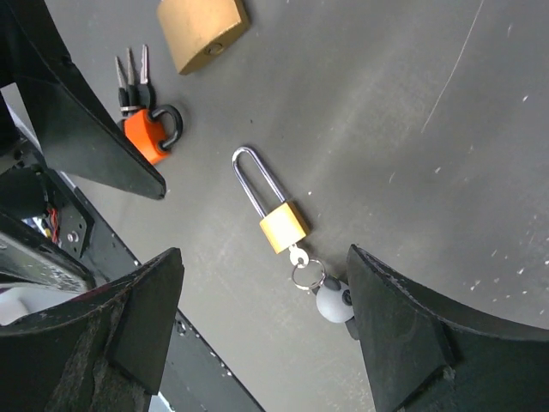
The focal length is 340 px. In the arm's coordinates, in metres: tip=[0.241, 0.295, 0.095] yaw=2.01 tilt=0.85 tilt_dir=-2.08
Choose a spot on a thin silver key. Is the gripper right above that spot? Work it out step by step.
Thin silver key: at (129, 67)
Where the gripper would land: (338, 218)
Offset right in the picture ≈ -0.198 m
Offset up in the picture ≈ 0.110 m
Picture right, in the arm's axes = (cos(yaw), sin(yaw)) = (cos(2.01), sin(2.01)) = (-0.425, 0.905)
Picture up, in the arm's axes = (-sin(yaw), cos(yaw)) = (-0.905, -0.425)
Move = offset right × picture right + offset up × picture up = -0.198 × (-0.425, 0.905) + 0.110 × (-0.905, -0.425) = (-0.015, -0.226) m
Goal = tip + move = (0.241, 0.295) + (-0.015, -0.226) = (0.226, 0.069) m
Length of the move = √((-0.015)² + (-0.226)²) = 0.226 m
Lined up (within 0.02 m)? 0.226 ≥ 0.02, so no
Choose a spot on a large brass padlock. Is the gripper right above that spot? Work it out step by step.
Large brass padlock: at (202, 30)
Where the gripper would land: (338, 218)
Offset right in the picture ≈ -0.092 m
Offset up in the picture ≈ 0.119 m
Picture right, in the arm's axes = (cos(yaw), sin(yaw)) = (cos(2.01), sin(2.01)) = (-0.425, 0.905)
Picture up, in the arm's axes = (-sin(yaw), cos(yaw)) = (-0.905, -0.425)
Move = offset right × picture right + offset up × picture up = -0.092 × (-0.425, 0.905) + 0.119 × (-0.905, -0.425) = (-0.069, -0.134) m
Goal = tip + move = (0.241, 0.295) + (-0.069, -0.134) = (0.172, 0.161) m
Length of the move = √((-0.069)² + (-0.134)²) = 0.151 m
Lined up (within 0.02 m)? 0.151 ≥ 0.02, so no
